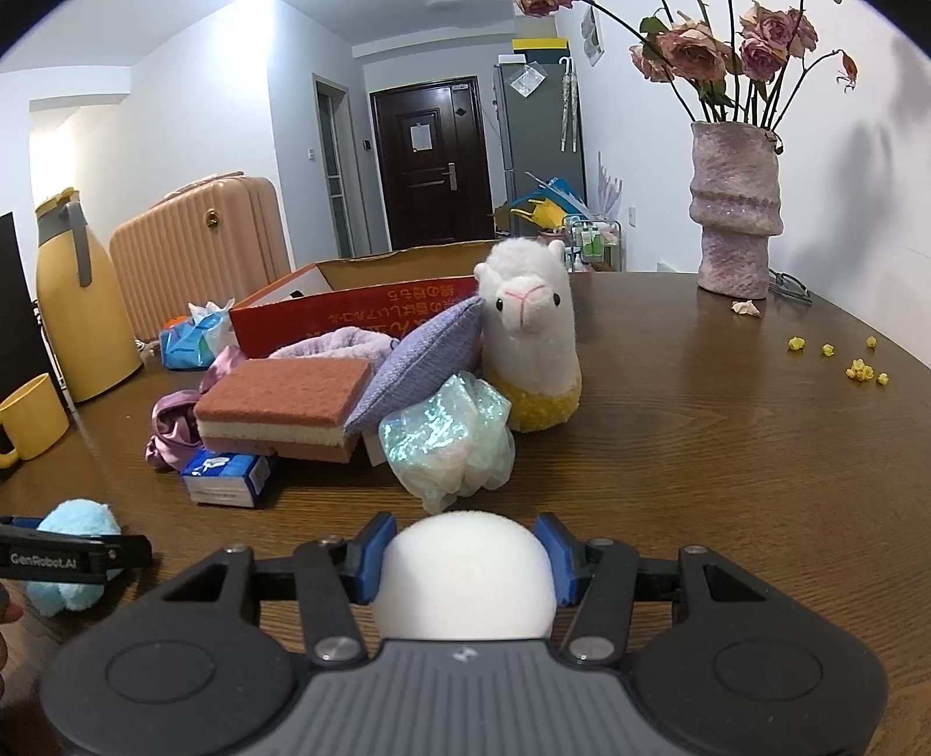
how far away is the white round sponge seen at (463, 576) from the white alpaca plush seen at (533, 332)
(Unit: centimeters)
Going straight from the white alpaca plush seen at (533, 332) to the white round sponge seen at (463, 576) covers 13.1 centimetres.
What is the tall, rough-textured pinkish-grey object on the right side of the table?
It is a vase holding pink flowers.
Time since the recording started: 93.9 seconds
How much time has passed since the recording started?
93.9 seconds
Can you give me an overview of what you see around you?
A dark wooden table holds a pile of small items, including a layered sponge, a plush alpaca and a small cushion, with a box behind them. A yellow jug and a mug stand on the left, and a vase of flowers stands on the right. In the background there are white walls, a dark door and a pinkish suitcase.
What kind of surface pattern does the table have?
Wood grain
